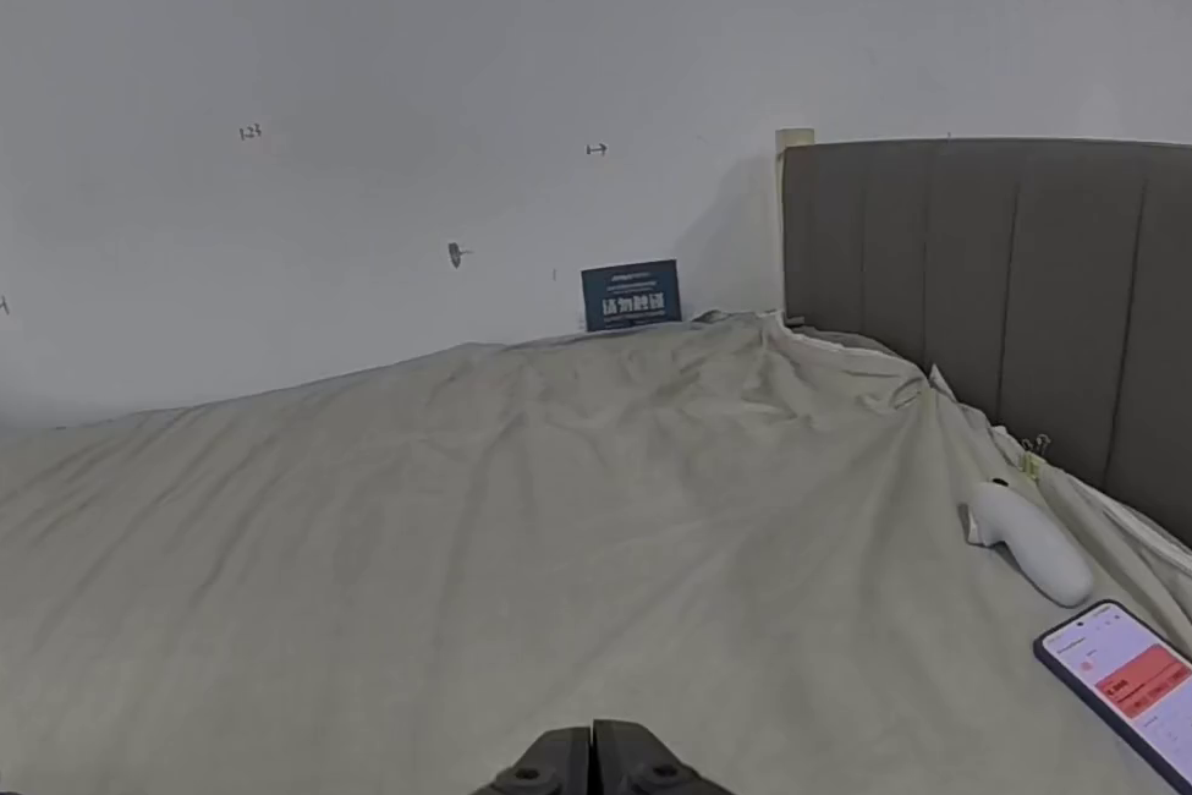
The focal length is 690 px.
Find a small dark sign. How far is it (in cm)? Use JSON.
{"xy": [624, 294], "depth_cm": 126.0}
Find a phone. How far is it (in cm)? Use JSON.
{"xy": [1179, 718], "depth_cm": 28.8}
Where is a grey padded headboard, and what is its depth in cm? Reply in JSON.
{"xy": [999, 262], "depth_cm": 58.1}
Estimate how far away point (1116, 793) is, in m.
0.267
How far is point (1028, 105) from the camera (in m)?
1.230
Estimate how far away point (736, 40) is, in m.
1.125
